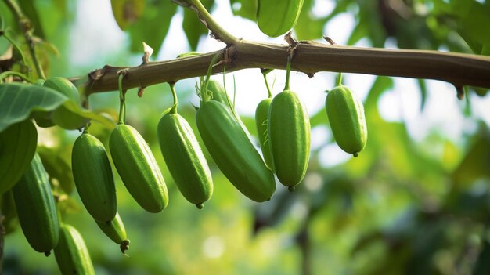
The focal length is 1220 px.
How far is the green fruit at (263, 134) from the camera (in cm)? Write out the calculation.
Opposite edges: (268, 97), (270, 169)
Actual span: about 6.8 cm
Span in pixels = sqrt((270 - 268)^2 + (169 - 97)^2) = 72 px
Distance = focal length * actual span / span in pixels = 1220 * 6.8 / 72 = 115.2 cm
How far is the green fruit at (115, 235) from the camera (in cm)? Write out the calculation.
Opposite edges: (95, 220), (126, 255)
Actual span: about 4.3 cm
Span in pixels = sqrt((126 - 95)^2 + (255 - 220)^2) = 47 px
Distance = focal length * actual span / span in pixels = 1220 * 4.3 / 47 = 111.6 cm
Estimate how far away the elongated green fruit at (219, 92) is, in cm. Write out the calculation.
Opposite edges: (215, 79), (225, 104)
Actual span: about 2.6 cm
Span in pixels = sqrt((225 - 215)^2 + (104 - 79)^2) = 27 px
Distance = focal length * actual span / span in pixels = 1220 * 2.6 / 27 = 117.5 cm
